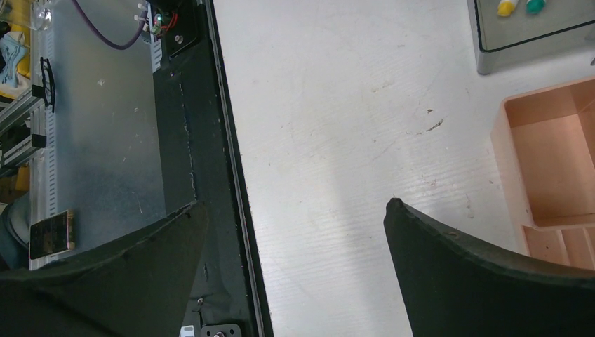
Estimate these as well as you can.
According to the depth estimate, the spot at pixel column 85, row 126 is 60.3 cm from the camera.
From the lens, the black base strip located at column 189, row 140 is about 45.3 cm away.
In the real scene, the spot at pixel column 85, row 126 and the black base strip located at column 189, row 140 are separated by 30.8 cm, point to point.
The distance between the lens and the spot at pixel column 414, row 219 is 11.3 cm.
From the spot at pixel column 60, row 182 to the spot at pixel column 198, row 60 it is 42.5 cm.
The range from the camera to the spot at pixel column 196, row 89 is 45.9 cm.
